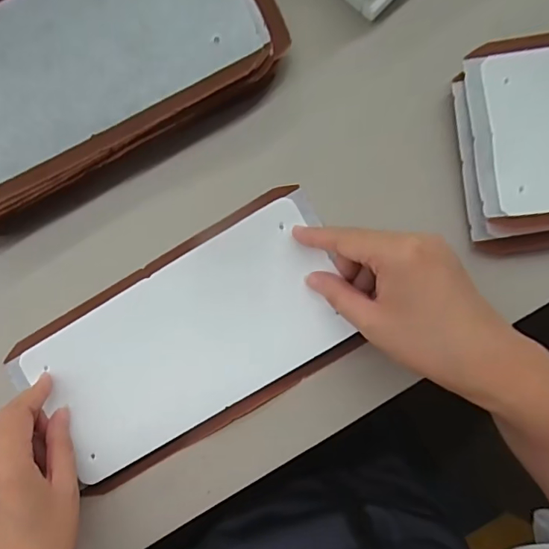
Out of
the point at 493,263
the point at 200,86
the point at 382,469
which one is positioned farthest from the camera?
the point at 382,469

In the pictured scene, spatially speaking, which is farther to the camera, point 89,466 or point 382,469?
point 382,469

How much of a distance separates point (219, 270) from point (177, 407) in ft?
0.350

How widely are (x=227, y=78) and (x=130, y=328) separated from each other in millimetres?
183

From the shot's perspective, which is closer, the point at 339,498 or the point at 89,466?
the point at 89,466

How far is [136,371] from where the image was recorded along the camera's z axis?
33.4 cm

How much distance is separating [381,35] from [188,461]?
1.116 feet

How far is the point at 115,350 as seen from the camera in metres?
0.332

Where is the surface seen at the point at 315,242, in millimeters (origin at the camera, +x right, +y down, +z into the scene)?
(22, -18, 340)

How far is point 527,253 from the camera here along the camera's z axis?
386 millimetres

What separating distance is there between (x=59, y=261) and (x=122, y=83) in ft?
0.427

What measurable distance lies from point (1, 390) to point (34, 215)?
0.133 meters

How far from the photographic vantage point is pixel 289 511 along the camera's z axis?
1.234 feet

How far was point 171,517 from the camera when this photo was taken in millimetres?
316

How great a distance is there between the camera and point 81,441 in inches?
12.19

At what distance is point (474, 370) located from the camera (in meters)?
0.286

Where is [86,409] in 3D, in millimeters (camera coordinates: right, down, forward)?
(-138, 99, 318)

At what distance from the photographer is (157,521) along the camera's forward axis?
1.030 ft

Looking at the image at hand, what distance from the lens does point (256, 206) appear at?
0.368 meters

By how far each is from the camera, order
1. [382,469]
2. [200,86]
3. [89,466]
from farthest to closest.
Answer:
[382,469] > [200,86] > [89,466]

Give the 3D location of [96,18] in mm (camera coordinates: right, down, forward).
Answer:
(-122, -166, 328)

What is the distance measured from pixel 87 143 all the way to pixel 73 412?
0.189m
